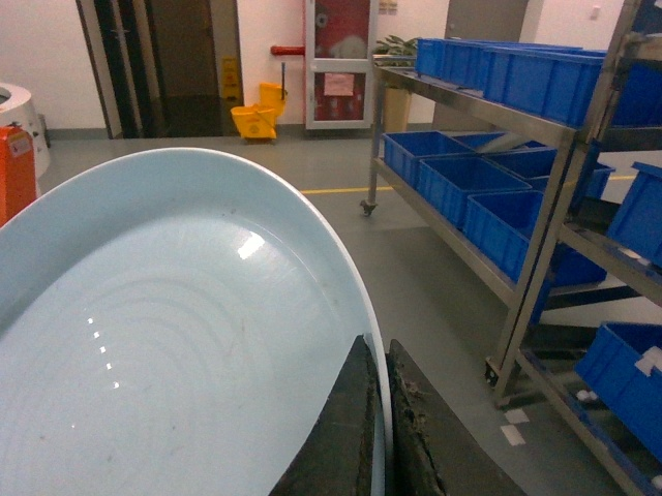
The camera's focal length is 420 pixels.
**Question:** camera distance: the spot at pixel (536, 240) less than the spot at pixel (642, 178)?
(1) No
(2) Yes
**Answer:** 1

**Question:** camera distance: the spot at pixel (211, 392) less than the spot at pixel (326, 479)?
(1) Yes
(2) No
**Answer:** 2

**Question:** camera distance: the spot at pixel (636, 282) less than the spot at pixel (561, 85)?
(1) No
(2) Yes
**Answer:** 2

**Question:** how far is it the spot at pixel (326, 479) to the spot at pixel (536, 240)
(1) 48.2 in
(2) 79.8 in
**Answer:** 1

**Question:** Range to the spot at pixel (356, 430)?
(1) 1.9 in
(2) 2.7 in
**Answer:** 2

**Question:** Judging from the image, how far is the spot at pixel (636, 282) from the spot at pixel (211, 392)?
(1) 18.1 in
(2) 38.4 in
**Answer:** 2

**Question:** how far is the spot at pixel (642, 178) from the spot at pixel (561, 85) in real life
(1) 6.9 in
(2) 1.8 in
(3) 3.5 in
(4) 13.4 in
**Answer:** 4

